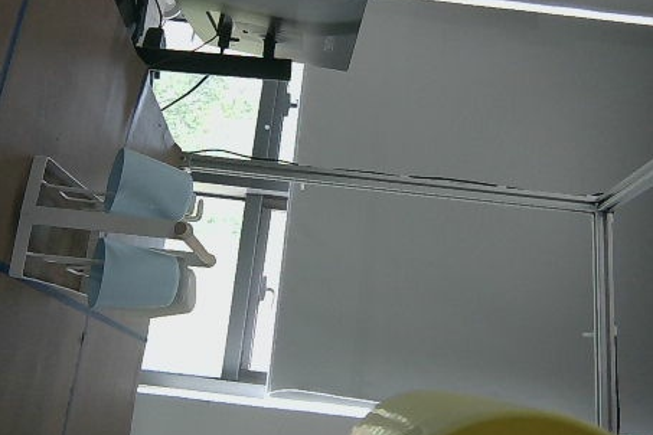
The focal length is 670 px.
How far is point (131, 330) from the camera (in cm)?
120.2
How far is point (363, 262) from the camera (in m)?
2.569
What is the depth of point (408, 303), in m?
2.539
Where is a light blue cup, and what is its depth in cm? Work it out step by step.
Pixel: (130, 275)
Edges: (90, 270), (177, 286)
Size in pixels = √((177 - 90)² + (286 - 270)²) = 88 px
Actual size ≈ 9.5 cm
Distance from the camera = focal length · actual size / size in pixels = 670 · 9.5 / 88 = 72.3 cm
